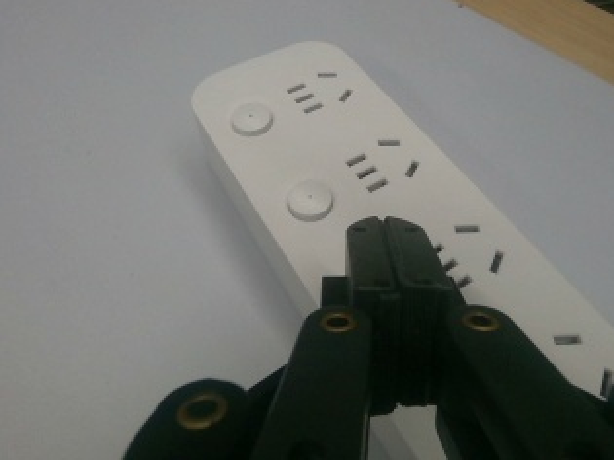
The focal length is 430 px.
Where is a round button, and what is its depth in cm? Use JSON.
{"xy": [310, 199], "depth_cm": 13.3}
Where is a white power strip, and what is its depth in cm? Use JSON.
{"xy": [328, 162], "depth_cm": 14.3}
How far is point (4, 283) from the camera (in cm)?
15.2
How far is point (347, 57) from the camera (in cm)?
17.1
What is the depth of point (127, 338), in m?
0.14
